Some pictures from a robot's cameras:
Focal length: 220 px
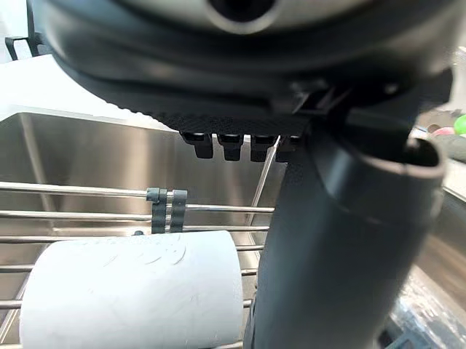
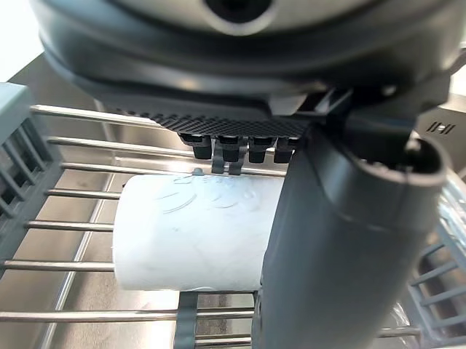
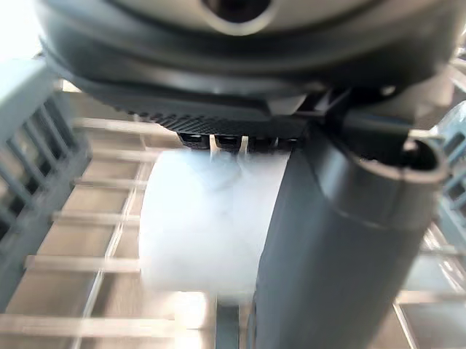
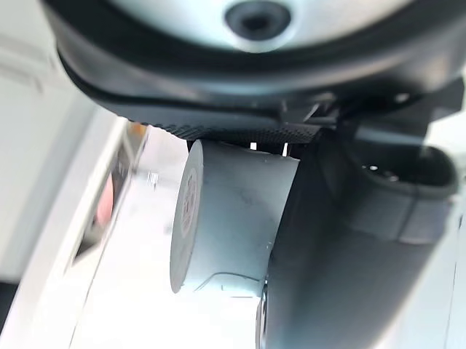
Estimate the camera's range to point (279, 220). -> Approximately 7.9 centimeters
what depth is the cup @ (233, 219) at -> Approximately 7.8 centimeters
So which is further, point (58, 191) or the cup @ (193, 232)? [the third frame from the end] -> Point (58, 191)
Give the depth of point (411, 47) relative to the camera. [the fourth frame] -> Approximately 3.9 centimeters
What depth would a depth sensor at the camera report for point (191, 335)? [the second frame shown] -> Approximately 13.0 centimeters
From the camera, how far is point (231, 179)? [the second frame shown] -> Approximately 13.6 centimeters
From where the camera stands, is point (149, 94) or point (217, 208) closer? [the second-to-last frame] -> Point (149, 94)
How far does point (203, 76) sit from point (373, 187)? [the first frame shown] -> Approximately 4.3 centimeters
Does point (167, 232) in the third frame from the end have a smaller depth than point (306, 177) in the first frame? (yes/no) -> No
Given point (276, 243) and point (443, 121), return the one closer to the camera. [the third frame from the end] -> Point (276, 243)
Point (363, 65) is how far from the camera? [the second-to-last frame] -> Approximately 4.3 centimeters
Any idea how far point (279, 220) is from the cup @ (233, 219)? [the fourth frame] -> Approximately 1.7 centimeters
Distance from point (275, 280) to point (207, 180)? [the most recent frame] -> Approximately 4.1 centimeters
